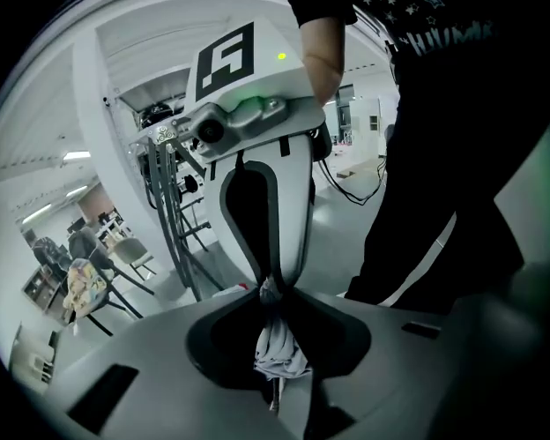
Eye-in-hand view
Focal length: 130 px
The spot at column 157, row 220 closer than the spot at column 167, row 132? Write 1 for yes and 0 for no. 0
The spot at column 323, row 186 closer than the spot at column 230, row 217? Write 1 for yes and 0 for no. 0
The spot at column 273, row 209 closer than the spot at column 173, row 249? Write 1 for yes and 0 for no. 1
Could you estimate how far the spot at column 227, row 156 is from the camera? 10.9 centimetres.
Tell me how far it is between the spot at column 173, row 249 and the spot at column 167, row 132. 38.6 centimetres.
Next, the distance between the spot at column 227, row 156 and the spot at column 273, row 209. 6.5 centimetres.
